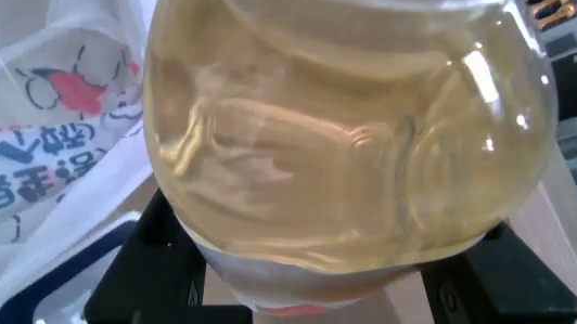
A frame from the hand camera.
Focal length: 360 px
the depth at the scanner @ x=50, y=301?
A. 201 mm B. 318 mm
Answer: A
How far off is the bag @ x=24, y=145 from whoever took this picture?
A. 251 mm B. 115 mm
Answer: A
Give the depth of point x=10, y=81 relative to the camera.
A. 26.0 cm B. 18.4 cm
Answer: A
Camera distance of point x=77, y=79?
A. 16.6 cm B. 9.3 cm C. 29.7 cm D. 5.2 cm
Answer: C
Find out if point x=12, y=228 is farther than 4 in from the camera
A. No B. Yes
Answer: B
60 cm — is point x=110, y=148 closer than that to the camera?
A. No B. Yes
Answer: B
